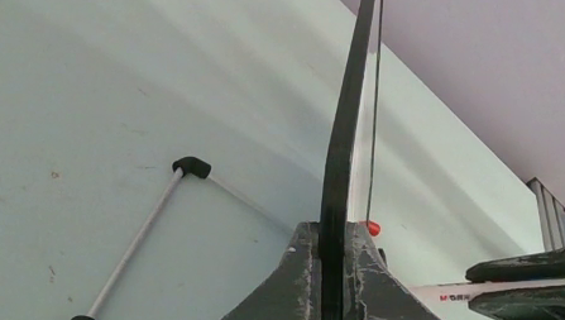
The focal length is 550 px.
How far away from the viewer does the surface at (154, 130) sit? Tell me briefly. Approximately 37.0 cm.
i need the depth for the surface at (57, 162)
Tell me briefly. It's about 30.6 cm away.
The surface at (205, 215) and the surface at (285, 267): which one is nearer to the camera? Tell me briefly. The surface at (285, 267), by the look of it.
